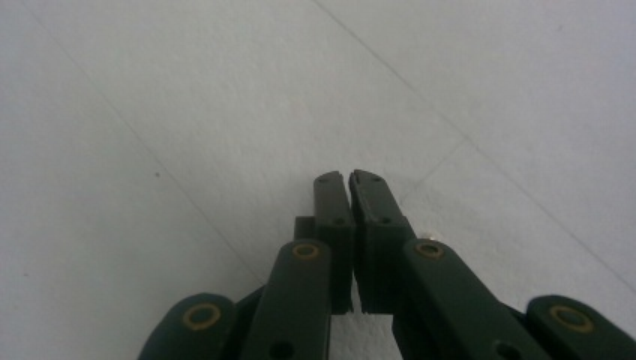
Operator: Depth reading at pixel x=410, y=117?
Robot: 12.6 cm
Operator: need distance pixel x=410, y=117 to pixel x=429, y=56
Robot: 2.7 cm
Operator: Length of the straight line joining pixel x=261, y=284 and pixel x=578, y=167?
Robot: 12.4 cm
Operator: What is the distance between the camera and pixel x=261, y=284?
Robot: 11.8 cm
